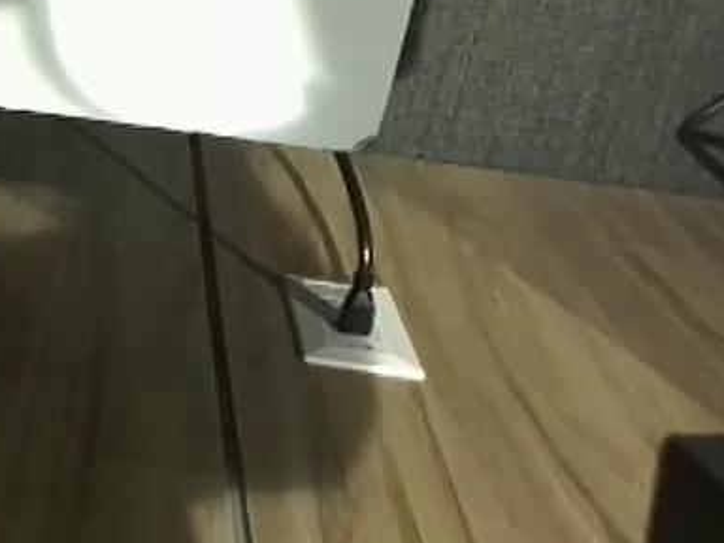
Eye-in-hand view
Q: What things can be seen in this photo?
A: There is a white socket plate with a dark plug and cable, a wood-look surface, a pale panel, a grey textured area and some dark objects at the right edge.
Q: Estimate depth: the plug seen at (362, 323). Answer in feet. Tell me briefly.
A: In this image, the depth of the plug seen at (362, 323) is roughly 3.2 feet.
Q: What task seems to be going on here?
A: Plugging in or unplugging a cable
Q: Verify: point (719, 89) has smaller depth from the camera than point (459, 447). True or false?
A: false
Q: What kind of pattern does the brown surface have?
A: It has a streaky wood-grain pattern.
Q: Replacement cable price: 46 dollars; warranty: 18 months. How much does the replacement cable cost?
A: The replacement cable costs 46 dollars.
